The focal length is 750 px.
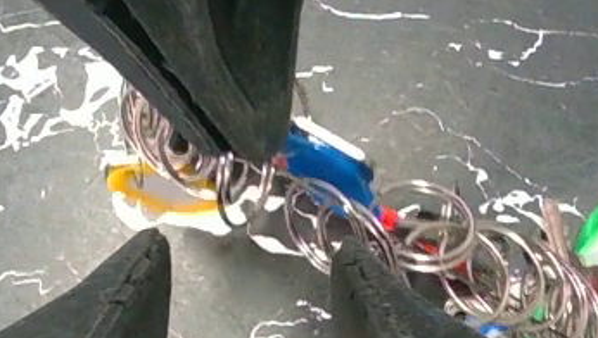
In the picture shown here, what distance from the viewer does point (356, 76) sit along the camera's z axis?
263 millimetres

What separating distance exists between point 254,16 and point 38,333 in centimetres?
5.8

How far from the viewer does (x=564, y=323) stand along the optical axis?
0.646ft

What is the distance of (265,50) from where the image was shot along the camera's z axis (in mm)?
124

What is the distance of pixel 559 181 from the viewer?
236mm

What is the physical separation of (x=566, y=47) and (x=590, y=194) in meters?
0.05

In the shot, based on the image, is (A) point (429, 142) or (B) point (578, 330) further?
(A) point (429, 142)

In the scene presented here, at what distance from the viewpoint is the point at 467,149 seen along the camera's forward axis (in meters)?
0.25

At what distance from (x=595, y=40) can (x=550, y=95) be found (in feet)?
0.08

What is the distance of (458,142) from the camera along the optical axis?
0.25 meters

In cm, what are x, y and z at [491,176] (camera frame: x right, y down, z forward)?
(6.1, 0.2, 24.0)

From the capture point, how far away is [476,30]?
261 millimetres

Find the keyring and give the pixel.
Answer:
(422, 245)

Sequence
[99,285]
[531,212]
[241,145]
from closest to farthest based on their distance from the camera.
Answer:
[99,285], [241,145], [531,212]

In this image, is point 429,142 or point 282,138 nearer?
point 282,138

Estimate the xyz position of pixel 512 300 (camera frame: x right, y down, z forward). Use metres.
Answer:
(0.056, 0.035, 0.199)

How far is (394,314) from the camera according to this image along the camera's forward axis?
0.10 m

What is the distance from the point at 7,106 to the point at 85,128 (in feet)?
0.12
